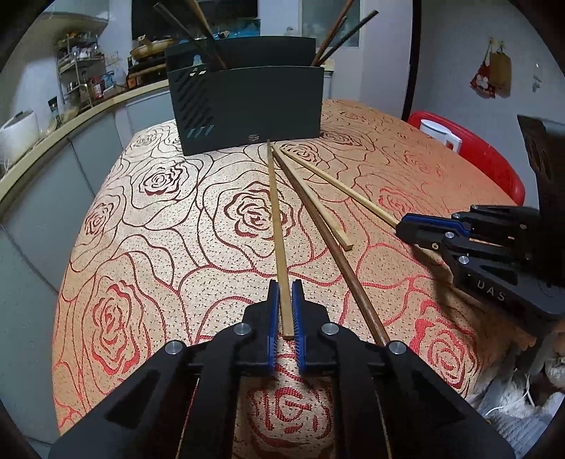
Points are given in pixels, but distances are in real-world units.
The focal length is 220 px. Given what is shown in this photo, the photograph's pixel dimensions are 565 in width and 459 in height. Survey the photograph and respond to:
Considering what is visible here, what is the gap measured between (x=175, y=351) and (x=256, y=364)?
0.030m

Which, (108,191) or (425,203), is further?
(108,191)

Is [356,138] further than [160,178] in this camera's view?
Yes

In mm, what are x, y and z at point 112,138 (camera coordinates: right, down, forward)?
(-842, -478, 756)

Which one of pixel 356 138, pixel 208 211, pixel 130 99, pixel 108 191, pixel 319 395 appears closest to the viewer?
pixel 319 395

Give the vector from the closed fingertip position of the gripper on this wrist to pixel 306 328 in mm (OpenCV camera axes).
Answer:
(10, 4, -47)

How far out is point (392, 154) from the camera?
0.282 m

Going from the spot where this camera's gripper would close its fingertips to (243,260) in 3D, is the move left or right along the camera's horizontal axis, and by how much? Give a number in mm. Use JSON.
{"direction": "left", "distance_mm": 27}

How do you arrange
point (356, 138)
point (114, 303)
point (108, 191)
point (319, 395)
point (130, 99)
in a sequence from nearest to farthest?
1. point (319, 395)
2. point (114, 303)
3. point (108, 191)
4. point (356, 138)
5. point (130, 99)

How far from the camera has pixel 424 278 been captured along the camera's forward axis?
0.442ft

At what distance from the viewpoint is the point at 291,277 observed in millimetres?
139

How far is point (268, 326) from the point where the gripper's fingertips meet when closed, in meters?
0.045

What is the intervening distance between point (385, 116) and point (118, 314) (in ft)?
2.076

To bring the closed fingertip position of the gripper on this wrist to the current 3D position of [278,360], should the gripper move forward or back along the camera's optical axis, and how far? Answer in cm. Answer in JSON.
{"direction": "back", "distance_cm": 2.8}

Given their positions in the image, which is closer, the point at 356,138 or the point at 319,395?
the point at 319,395

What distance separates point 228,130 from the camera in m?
0.269

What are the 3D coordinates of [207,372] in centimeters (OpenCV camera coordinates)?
(-2.4, 4.4, 5.6)

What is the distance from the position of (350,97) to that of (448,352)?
1.134 metres

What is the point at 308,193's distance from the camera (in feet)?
0.650

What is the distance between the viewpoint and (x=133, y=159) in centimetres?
29.1

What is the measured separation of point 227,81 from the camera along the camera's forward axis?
218mm

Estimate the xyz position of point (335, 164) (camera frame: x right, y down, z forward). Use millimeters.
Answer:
(65, -84, 248)

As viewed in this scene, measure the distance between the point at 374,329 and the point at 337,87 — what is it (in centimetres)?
122.9

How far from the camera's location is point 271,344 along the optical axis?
0.247 ft

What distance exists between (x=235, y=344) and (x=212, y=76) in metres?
0.281

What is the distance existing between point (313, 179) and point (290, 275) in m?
0.123

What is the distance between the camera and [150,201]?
7.96 inches
